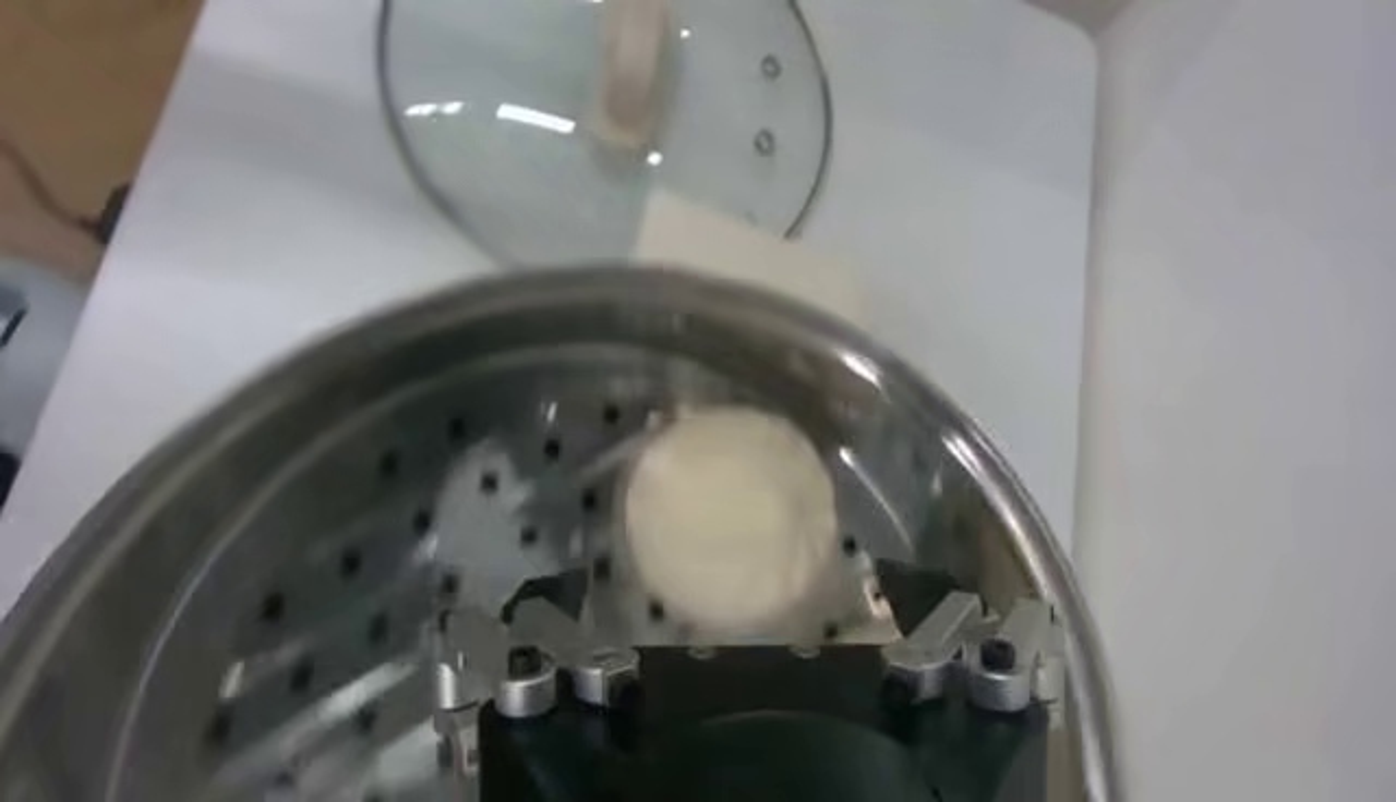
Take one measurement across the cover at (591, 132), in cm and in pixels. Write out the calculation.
Actual span ≈ 27.5 cm
Edges: (395, 132), (827, 132)
Apparent span = 827 − 395 = 432 px
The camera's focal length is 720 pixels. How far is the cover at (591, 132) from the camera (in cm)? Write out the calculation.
Distance = focal length × actual span / apparent span = 720 × 27.5 / 432 = 45.8 cm
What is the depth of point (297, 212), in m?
0.387
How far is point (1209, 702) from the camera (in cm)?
39.7
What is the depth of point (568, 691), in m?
0.149
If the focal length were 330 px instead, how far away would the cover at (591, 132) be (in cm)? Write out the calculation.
Distance = focal length × actual span / apparent span = 330 × 27.5 / 432 = 21.0 cm
